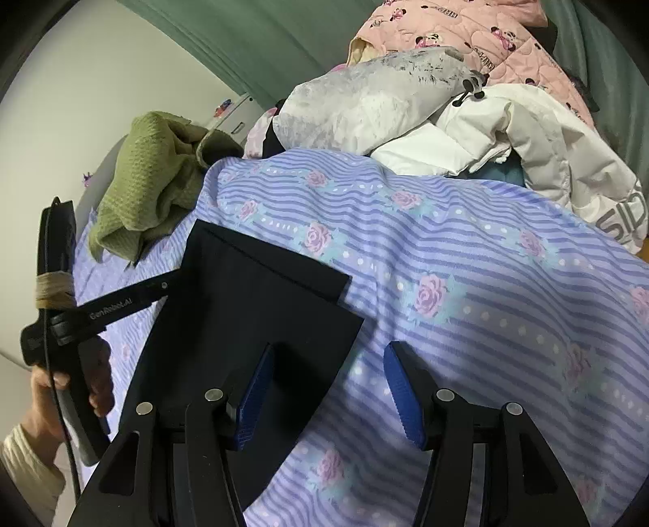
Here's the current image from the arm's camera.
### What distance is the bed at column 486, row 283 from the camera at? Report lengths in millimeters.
about 94 millimeters

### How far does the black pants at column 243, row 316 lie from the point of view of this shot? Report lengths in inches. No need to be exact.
about 6 inches

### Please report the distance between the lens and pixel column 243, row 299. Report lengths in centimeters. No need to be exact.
about 16 centimeters

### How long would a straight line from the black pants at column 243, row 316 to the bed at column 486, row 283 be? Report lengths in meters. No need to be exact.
about 0.14 meters

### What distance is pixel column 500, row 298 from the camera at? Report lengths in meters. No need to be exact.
about 0.09 meters

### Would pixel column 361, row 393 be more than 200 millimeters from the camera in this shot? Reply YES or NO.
NO

